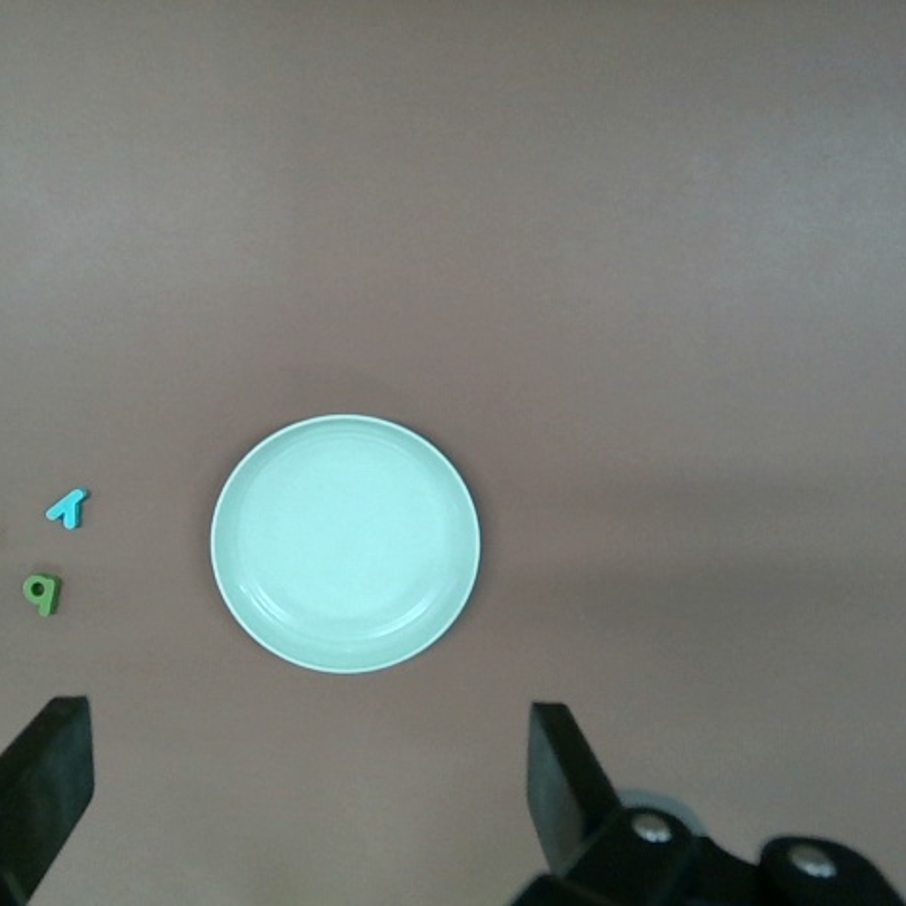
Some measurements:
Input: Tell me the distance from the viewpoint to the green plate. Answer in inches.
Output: ~22.3 inches
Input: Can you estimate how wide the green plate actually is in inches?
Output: ~7.8 inches
